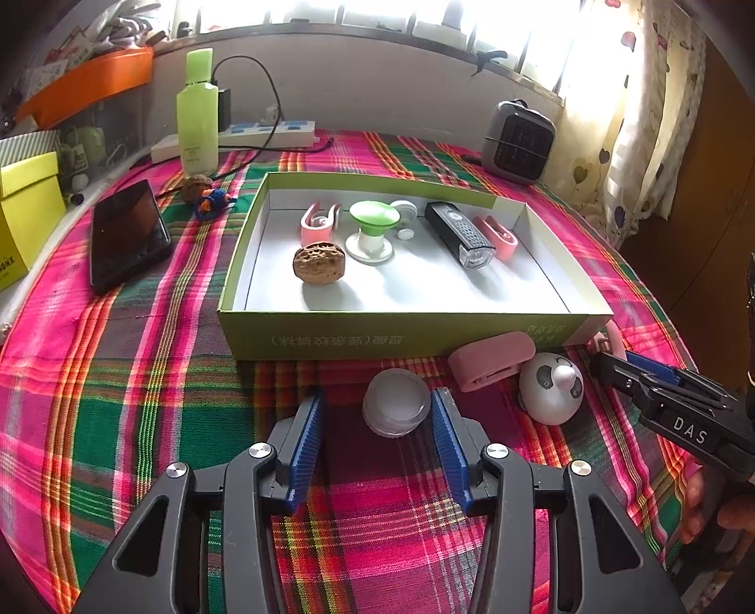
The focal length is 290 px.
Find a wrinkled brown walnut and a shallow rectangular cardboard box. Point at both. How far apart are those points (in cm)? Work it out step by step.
Wrinkled brown walnut: at (318, 263), depth ≈ 15.2 cm
Shallow rectangular cardboard box: at (405, 325), depth ≈ 12.5 cm
Difference across the image ≈ 5.4 cm
Depth difference = 15.2 - 12.5 = 2.7 cm
Distance = sqrt(difference across the image^2 + depth difference^2) = sqrt(5.4^2 + 2.7^2) = 6.0 cm
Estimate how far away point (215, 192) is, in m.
0.198
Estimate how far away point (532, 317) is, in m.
0.137
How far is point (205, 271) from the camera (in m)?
0.166
